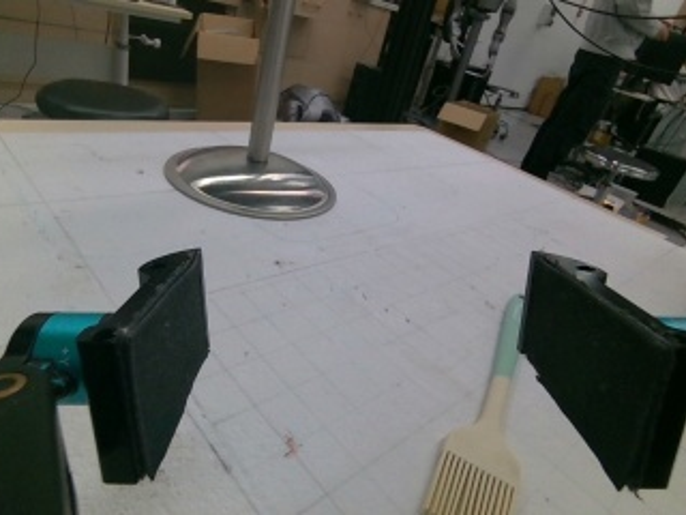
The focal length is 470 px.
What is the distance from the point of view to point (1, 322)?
198mm

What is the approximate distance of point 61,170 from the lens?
335 millimetres

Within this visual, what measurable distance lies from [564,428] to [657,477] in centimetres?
18.5

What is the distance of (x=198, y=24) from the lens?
2290 mm

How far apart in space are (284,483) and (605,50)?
8.841ft

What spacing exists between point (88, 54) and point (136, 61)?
1.894ft

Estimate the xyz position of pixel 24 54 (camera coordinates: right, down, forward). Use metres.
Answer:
(-1.163, -0.740, 1.628)

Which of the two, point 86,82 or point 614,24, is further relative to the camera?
point 614,24

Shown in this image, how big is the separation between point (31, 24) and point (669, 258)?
7.342ft

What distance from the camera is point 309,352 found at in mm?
235

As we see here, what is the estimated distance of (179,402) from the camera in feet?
0.269

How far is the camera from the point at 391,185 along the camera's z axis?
0.486 m

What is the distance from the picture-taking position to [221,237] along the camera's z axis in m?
0.312

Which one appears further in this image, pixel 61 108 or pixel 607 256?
pixel 61 108

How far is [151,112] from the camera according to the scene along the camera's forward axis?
45.13 inches

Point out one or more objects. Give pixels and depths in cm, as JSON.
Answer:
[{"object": "brush", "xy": [489, 430], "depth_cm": 21.9}, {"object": "person", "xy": [603, 74], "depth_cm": 239.1}]

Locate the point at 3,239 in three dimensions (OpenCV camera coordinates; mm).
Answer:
(-190, -10, 249)

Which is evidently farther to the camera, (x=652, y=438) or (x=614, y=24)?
(x=614, y=24)
